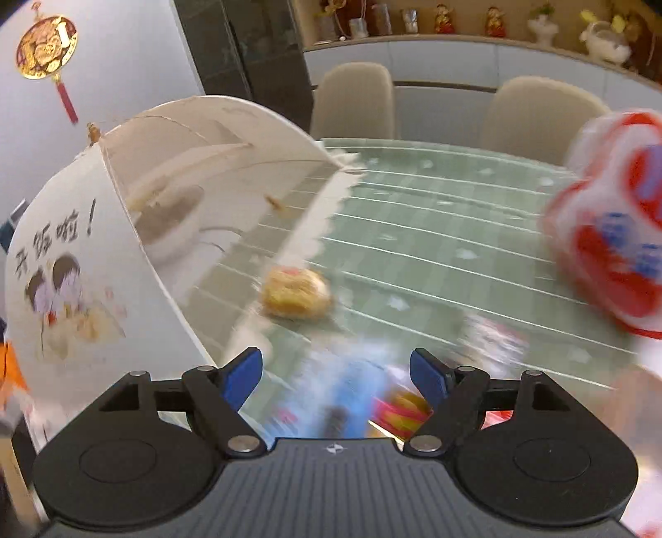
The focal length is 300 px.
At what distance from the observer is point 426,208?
406 mm

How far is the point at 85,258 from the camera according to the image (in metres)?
0.244

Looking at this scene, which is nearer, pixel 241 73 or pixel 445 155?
pixel 445 155

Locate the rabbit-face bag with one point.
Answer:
(612, 231)

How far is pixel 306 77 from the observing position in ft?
4.068

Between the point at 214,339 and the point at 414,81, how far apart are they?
46.63 inches

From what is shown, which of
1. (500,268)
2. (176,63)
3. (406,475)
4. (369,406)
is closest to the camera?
(406,475)

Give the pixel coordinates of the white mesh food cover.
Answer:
[123, 231]

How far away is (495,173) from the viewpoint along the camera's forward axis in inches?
16.37

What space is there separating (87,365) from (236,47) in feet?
5.606

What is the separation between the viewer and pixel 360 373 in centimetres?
26.7

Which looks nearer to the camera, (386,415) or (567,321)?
(386,415)

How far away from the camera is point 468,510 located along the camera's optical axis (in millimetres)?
36

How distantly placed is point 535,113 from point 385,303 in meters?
0.719

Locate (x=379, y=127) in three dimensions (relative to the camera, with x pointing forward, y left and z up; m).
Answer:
(0.875, -0.137, 0.474)

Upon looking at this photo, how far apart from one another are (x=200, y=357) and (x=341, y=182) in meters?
0.349

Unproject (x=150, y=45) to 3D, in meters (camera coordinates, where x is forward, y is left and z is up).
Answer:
(1.116, 1.043, 1.321)

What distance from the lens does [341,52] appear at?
41.50 inches

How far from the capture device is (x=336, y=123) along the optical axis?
99.0 cm
